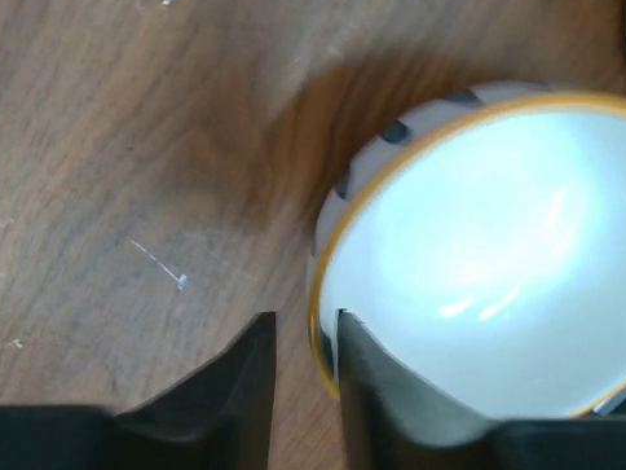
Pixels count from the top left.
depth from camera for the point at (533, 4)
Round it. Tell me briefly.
6 in from the camera.

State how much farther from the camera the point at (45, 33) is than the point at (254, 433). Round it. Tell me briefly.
By about 2 in.

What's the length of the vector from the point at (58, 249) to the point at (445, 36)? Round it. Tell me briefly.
I get 5 in.

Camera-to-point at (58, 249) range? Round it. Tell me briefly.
The depth is 6 in.

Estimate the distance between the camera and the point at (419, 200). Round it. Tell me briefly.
Close to 6 in.

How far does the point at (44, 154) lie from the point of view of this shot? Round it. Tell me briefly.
It's roughly 6 in from the lens.

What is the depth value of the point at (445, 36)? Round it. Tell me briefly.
I'd estimate 6 in.

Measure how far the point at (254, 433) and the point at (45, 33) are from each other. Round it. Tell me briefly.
It's about 5 in.

